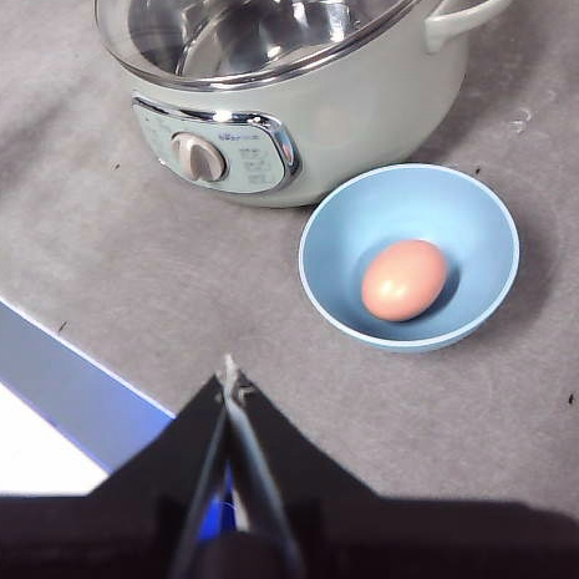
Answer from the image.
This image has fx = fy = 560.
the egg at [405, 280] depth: 0.332 metres.
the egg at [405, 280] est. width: 0.057 metres.
